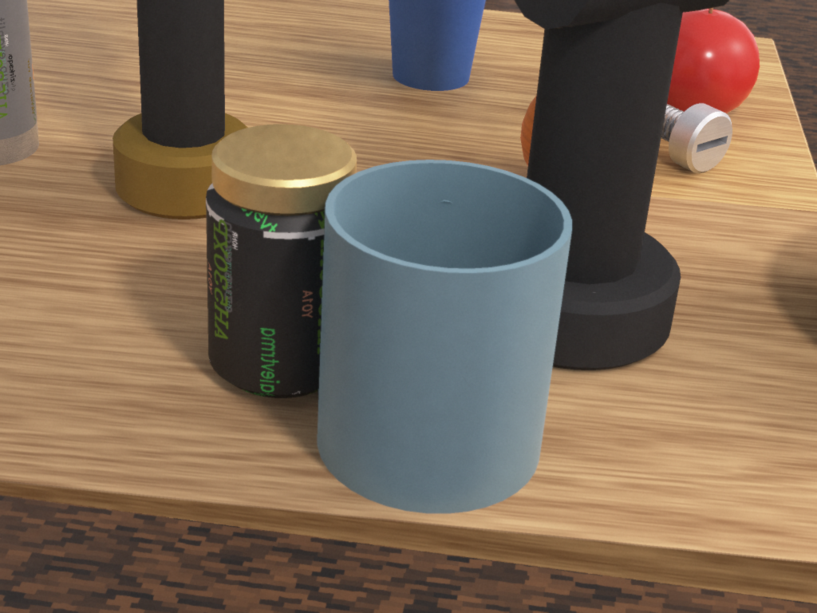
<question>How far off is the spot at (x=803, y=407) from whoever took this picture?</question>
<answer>About 22.6 inches</answer>
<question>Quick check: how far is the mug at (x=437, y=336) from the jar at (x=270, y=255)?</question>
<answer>About 3.5 inches</answer>
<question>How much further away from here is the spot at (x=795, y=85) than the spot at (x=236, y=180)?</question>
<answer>About 98.8 inches</answer>
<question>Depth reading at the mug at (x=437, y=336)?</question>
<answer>About 18.1 inches</answer>
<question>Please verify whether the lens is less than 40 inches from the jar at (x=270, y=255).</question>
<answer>Yep</answer>
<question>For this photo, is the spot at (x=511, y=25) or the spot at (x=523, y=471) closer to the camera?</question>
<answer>The spot at (x=523, y=471)</answer>
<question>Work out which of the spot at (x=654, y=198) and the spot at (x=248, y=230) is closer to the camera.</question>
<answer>The spot at (x=248, y=230)</answer>
